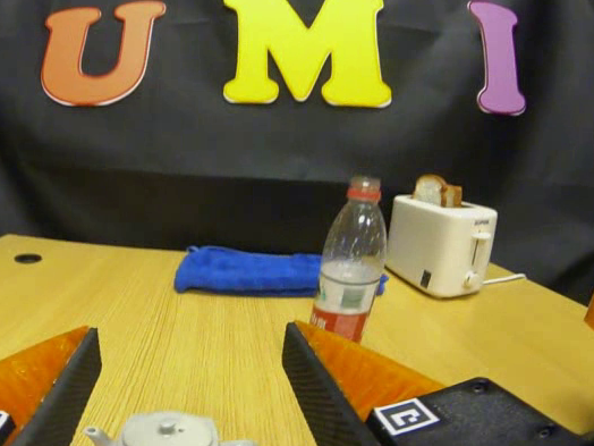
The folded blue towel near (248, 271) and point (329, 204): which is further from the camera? Point (329, 204)
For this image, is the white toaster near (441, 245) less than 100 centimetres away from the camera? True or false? True
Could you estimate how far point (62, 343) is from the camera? 11.2 centimetres
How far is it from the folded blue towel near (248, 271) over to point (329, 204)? 23.2 centimetres
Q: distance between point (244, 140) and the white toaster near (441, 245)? 40.9 centimetres
